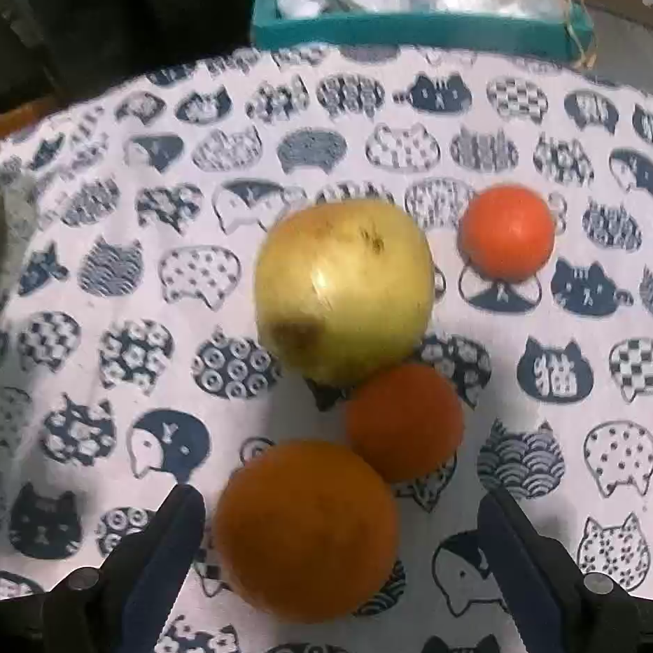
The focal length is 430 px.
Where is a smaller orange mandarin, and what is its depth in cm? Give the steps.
Position in the image: (403, 420)
Edge pixels: (378, 374), (432, 472)
Span in the image = sqrt((432 - 378)**2 + (472 - 374)**2) = 112 px
Actual span ~ 3.9 cm
Distance = focal length * actual span / span in the image = 430 * 3.9 / 112 = 15.0 cm
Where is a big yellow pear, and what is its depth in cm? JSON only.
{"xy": [343, 290], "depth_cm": 13.5}
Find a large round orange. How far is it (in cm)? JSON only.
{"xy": [308, 529], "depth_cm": 11.5}
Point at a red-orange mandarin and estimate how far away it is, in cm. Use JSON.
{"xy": [507, 231], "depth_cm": 16.7}
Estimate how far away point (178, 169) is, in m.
0.223
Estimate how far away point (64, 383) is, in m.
0.181
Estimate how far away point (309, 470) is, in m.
0.125
